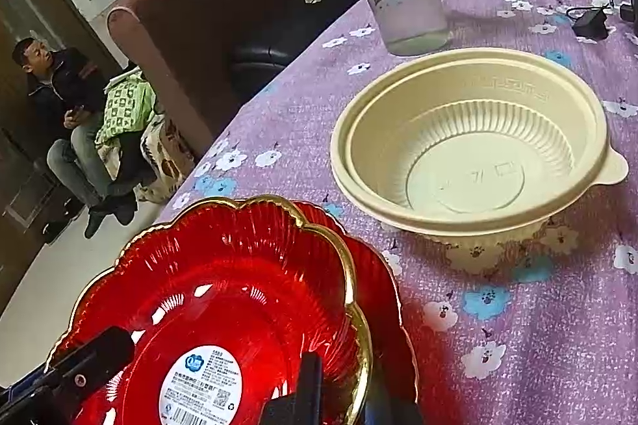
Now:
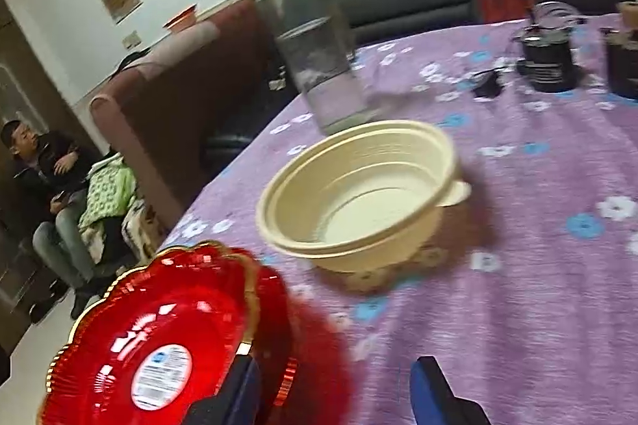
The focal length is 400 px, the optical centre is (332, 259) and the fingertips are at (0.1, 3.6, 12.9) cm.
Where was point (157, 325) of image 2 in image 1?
[192, 306]
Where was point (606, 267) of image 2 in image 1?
out of view
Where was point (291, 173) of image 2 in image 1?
[370, 100]
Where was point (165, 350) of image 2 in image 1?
[203, 353]
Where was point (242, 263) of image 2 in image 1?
[331, 245]
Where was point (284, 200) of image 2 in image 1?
[360, 134]
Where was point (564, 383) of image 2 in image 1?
out of view
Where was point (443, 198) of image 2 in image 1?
[598, 173]
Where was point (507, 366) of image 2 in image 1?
out of view
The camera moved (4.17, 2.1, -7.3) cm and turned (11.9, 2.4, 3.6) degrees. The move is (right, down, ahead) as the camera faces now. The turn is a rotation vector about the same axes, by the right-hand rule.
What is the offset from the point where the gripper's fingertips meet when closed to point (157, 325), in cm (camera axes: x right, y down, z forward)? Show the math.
Match in image 1: (192, 306)
Lens distortion: noticeable, but triangulation still works here
Without the rotation = (192, 306) rotated by (-11.9, -2.4, -3.6) degrees = (171, 405)
Shift in y = 405 - 325 = 80 px
Pixels from centre = 405 - 259 = 146 px
Depth = (focal length * move down - pixels from centre * move ahead) / shift = (400 * 2.1 - 146 * (-7.3)) / 80 = (840 - (-1065.8)) / 80 = 1905.8 / 80 = 23.8 cm
Right of the camera ~ -11.3 cm
Down from the camera ~ 4.2 cm
From the fingertips = (right, down, depth) - fingertips = (-11.3, 4.2, 23.8) - (0.1, 3.6, 12.9) = (-11.4, 0.6, 10.9) cm
Between the fingers? no
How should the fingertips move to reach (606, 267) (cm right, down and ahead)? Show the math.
Match in image 1: out of view, so can't triangulate
Depth ~ 19.0 cm
Right of the camera ~ 15.7 cm
Down from the camera ~ 0.4 cm
From the fingertips = (right, down, depth) - fingertips = (15.7, 0.4, 19.0) - (0.1, 3.6, 12.9) = (15.6, -3.2, 6.1) cm
Between the fingers? no
